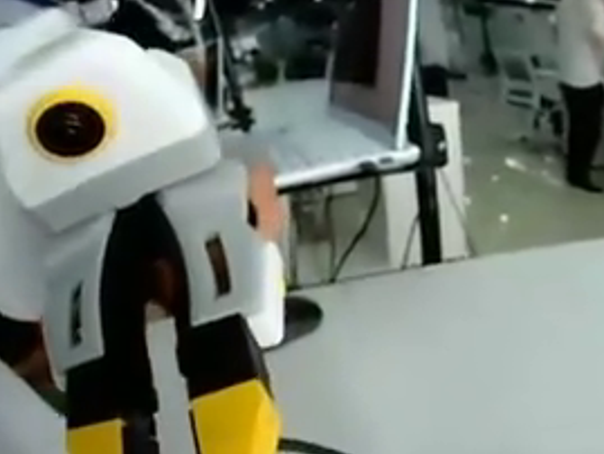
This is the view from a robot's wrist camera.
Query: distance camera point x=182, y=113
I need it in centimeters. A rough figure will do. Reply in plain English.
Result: The camera sees point x=182, y=113 at a depth of 15 centimeters.
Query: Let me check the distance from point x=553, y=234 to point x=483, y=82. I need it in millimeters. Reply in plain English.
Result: The estimated distance from point x=483, y=82 to point x=553, y=234 is 3014 millimeters.
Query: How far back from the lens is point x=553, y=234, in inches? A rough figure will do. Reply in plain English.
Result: The range from the camera to point x=553, y=234 is 95 inches.
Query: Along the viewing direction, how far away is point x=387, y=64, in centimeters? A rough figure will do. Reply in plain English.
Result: The estimated depth of point x=387, y=64 from the camera is 56 centimeters.
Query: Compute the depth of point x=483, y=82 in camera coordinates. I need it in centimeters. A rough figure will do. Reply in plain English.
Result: The camera sees point x=483, y=82 at a depth of 488 centimeters.
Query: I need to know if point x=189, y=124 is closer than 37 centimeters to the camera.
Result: yes
